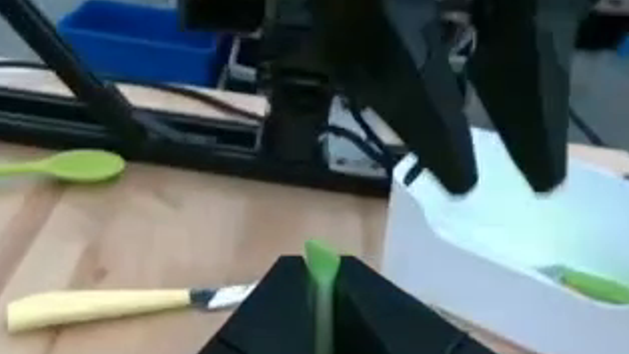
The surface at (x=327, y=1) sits 20 cm from the camera.
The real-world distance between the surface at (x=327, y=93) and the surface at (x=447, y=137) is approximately 36 cm.
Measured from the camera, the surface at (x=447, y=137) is 19 cm away.
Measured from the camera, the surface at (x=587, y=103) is 342 cm away.
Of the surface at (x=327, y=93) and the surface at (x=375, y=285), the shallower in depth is the surface at (x=375, y=285).
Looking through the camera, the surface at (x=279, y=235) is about 49 cm away.
